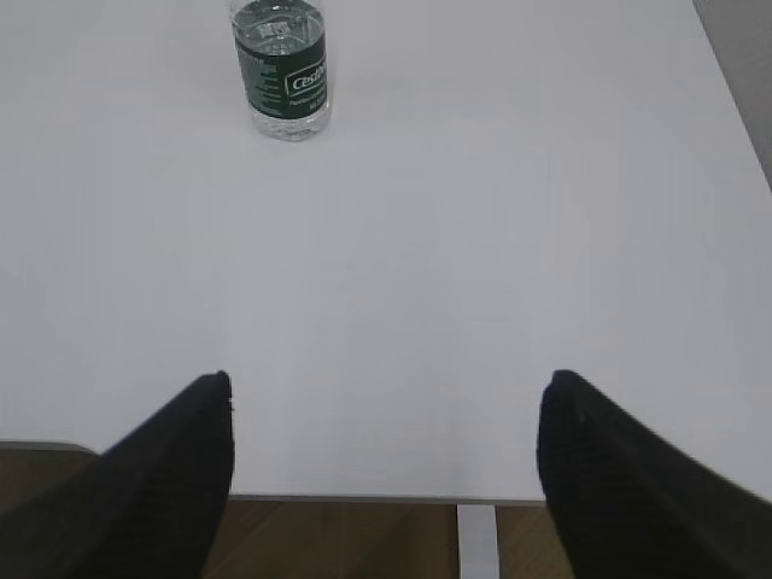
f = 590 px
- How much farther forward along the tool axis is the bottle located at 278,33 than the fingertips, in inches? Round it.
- It's 11 in.
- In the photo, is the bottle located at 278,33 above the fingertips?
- Yes.
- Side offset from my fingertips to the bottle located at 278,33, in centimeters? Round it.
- Around 6 cm to the left.
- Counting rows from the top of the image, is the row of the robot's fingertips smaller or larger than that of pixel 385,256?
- The row number is larger for the robot's fingertips.
